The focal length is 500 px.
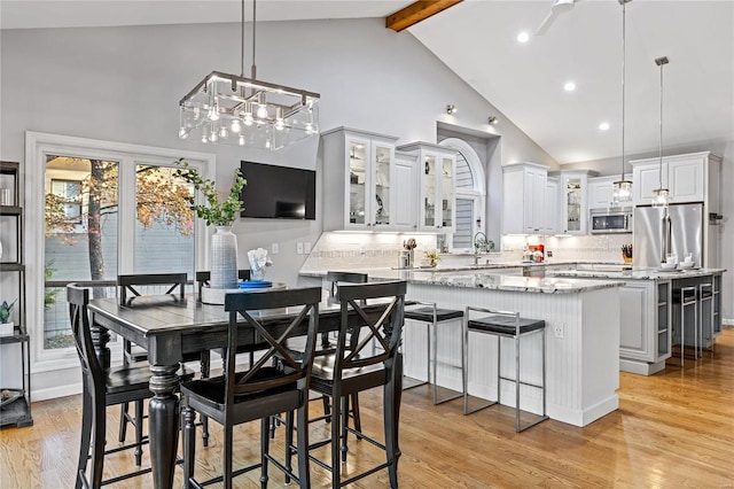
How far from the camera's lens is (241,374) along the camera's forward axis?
2307mm

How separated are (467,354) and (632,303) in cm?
209

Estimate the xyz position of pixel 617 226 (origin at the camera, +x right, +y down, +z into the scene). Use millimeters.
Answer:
(4105, -291, 8203)

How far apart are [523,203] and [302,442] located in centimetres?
647

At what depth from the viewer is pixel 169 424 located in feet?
6.75

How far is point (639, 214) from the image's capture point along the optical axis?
7578 mm

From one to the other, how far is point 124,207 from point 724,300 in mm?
8098

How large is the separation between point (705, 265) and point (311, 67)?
6.04m

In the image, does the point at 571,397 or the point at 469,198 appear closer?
the point at 571,397

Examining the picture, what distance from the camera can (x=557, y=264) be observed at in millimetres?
7871

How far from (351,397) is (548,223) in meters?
6.07

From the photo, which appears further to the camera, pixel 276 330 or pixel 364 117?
pixel 364 117

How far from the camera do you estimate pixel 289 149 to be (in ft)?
17.7

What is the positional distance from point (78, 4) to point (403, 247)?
427 centimetres

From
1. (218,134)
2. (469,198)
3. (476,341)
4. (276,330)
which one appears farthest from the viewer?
(469,198)

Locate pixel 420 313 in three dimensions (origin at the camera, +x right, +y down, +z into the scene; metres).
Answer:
(0.41, 0.54, 3.89)

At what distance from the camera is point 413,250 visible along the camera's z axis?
6.38 metres

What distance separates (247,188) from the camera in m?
4.98

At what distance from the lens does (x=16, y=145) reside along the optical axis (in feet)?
12.4

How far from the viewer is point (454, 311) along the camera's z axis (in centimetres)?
390

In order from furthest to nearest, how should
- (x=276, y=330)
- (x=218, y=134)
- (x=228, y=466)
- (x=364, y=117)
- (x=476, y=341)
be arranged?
1. (x=364, y=117)
2. (x=476, y=341)
3. (x=218, y=134)
4. (x=276, y=330)
5. (x=228, y=466)

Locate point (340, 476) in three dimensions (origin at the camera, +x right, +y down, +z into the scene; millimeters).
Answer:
(-132, 1139, 2457)
